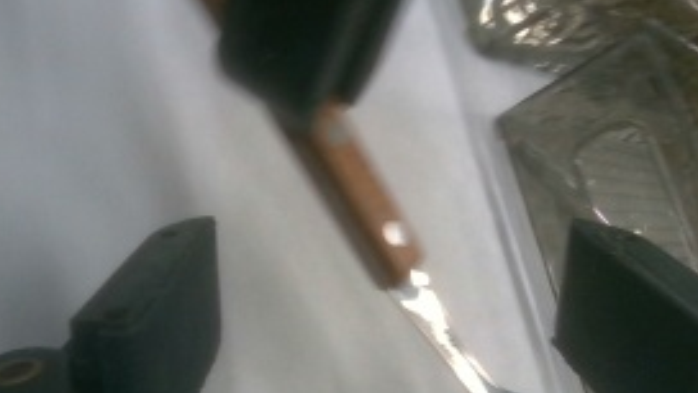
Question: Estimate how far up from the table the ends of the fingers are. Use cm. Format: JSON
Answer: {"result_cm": 5.6}

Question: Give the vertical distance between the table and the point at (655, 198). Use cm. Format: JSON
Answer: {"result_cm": 5.6}

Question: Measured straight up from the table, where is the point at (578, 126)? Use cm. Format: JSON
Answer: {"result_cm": 3.8}

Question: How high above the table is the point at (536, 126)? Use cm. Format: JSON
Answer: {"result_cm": 2.0}

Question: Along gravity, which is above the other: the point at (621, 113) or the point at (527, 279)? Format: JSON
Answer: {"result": "point at (621, 113)"}

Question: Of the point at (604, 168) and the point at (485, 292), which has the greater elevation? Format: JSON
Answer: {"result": "point at (604, 168)"}

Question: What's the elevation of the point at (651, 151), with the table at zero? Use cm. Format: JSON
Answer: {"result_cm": 6.0}

